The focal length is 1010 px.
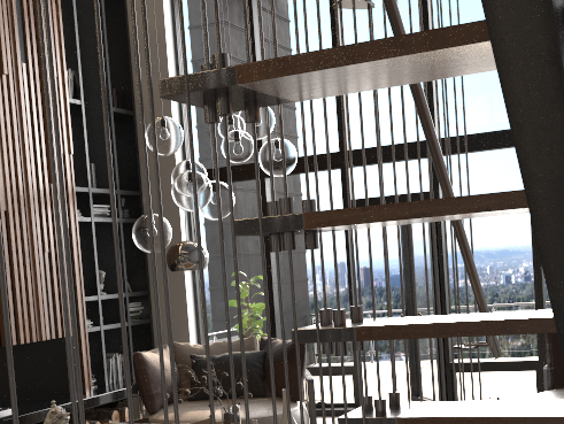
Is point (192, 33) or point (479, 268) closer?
point (479, 268)

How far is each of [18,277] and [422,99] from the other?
240 inches

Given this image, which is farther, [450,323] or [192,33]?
[192,33]

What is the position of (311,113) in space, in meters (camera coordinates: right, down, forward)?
(0.06, -0.20, 2.18)

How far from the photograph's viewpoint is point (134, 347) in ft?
34.1

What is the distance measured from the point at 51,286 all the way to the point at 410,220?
23.4 feet

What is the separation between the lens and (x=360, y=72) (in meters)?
1.59

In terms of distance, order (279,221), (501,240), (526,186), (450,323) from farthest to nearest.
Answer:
1. (501,240)
2. (450,323)
3. (279,221)
4. (526,186)

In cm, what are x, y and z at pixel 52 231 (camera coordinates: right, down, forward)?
(-198, 17, 860)

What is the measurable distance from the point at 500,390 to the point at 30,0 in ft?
17.7

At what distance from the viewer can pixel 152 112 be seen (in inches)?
56.4

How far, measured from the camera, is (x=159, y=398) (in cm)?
781

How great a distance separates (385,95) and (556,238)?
836cm

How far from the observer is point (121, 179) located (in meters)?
10.5

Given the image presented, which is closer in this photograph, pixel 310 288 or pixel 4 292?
pixel 4 292

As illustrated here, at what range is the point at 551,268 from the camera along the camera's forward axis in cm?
152

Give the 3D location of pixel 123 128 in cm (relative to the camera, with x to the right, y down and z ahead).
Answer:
(-164, -86, 1048)

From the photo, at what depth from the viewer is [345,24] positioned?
9.92m

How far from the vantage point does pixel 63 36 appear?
965cm

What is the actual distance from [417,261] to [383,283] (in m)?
17.8

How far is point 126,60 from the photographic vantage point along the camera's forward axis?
10480 millimetres

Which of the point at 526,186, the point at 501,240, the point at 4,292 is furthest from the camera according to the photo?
the point at 501,240

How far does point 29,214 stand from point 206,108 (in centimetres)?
691
